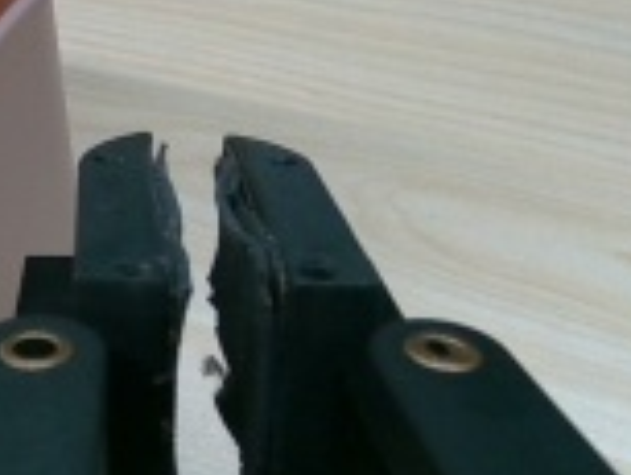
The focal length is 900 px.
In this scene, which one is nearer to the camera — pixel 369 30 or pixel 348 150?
pixel 348 150

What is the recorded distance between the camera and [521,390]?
0.071 m

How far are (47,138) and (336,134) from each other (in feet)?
0.498

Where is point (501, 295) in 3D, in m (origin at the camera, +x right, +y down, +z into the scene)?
(0.053, 0.016, 0.290)

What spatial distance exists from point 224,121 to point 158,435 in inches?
10.06

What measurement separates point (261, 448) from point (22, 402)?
2.6cm

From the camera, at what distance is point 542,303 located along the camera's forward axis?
0.948ft

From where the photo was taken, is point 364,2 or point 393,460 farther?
point 364,2

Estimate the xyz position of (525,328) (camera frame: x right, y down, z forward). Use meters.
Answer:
(0.058, 0.025, 0.282)

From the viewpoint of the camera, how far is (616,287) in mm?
295

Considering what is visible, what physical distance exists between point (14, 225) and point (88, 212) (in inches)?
4.32

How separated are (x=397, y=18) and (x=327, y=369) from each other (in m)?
0.311

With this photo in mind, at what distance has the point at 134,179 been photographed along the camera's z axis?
3.68 inches

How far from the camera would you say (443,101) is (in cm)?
34.3

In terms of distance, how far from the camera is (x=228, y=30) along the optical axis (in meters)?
0.361

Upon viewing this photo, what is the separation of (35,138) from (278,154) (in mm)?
100

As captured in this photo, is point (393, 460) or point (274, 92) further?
point (274, 92)

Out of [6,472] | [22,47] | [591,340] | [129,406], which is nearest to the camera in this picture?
[6,472]

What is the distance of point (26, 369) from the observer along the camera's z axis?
0.066 m

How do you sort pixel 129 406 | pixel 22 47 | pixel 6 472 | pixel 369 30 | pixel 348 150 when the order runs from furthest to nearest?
1. pixel 369 30
2. pixel 348 150
3. pixel 22 47
4. pixel 129 406
5. pixel 6 472

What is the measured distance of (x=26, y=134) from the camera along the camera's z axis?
0.180 metres

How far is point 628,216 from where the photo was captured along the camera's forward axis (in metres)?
0.314

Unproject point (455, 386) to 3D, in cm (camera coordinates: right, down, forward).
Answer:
(1.0, 1.1, 7.1)
